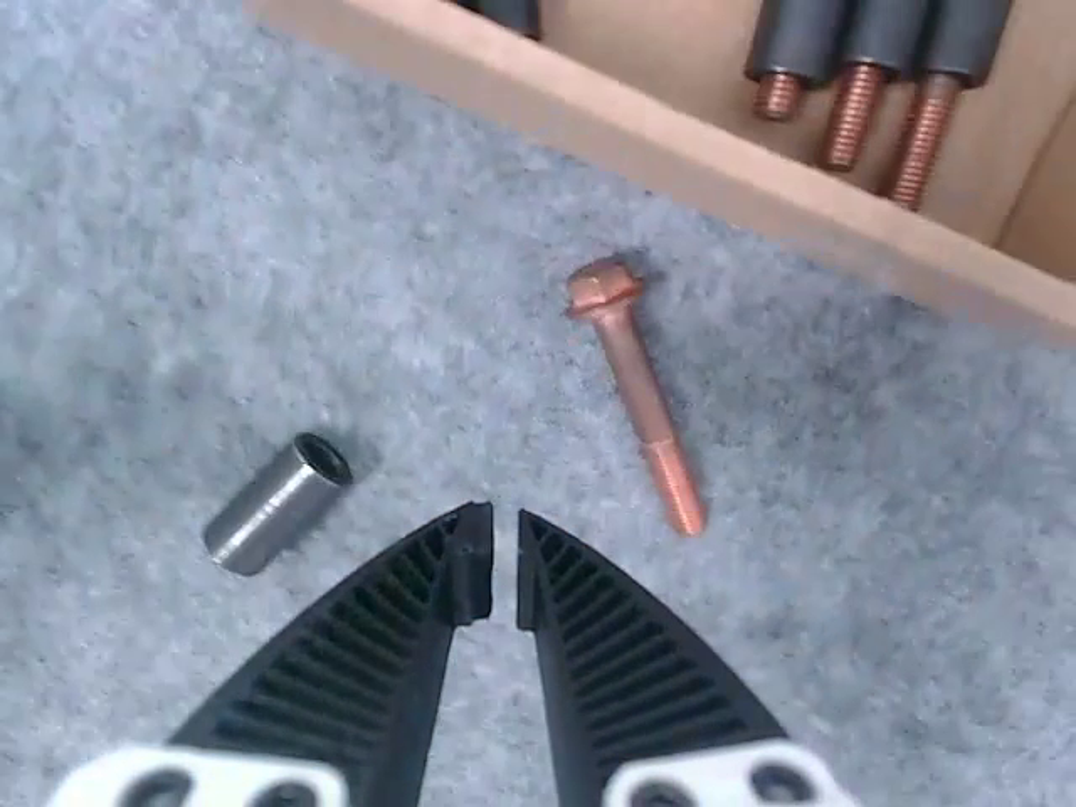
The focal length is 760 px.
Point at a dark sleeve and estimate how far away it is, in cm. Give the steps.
Pixel: (278, 501)
Edges: (251, 480), (302, 531)
Apparent size = √((302 − 251)² + (531 − 480)²) = 72 px
Real size ≈ 1.7 cm
Depth = focal length × real size ÷ apparent size = 760 × 1.7 ÷ 72 = 17.9 cm
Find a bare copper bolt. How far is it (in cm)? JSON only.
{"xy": [638, 395], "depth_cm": 18.6}
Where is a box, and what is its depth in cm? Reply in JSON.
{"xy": [673, 152], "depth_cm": 11.9}
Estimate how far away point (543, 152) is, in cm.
18.0
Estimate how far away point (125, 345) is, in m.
0.182
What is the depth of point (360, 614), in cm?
10.2
